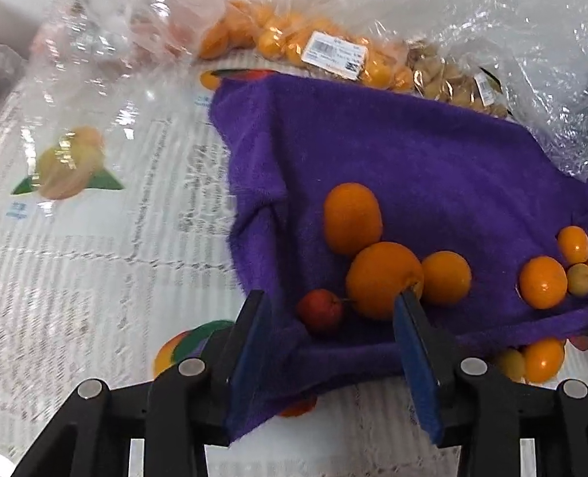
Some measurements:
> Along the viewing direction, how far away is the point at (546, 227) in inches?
10.2
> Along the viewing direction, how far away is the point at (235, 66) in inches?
12.3
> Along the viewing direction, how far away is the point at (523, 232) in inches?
10.0
